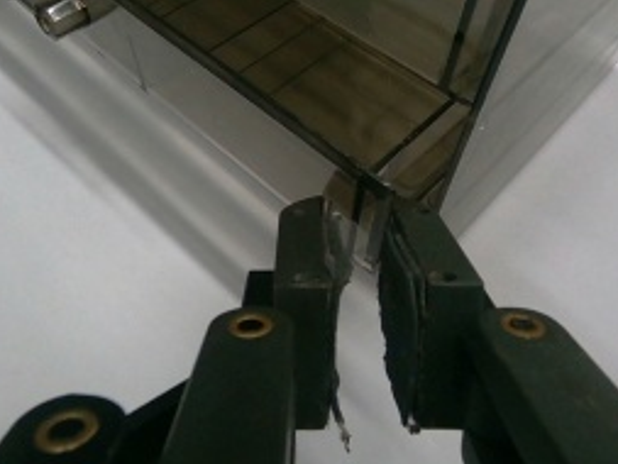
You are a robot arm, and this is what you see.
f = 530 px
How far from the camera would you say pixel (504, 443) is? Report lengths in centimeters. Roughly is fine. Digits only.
6
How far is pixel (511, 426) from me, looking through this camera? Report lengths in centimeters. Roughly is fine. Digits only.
6
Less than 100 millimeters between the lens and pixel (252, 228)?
Nope.
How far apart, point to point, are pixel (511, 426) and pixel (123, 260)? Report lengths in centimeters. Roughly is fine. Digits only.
13
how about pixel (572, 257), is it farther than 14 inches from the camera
Nope.
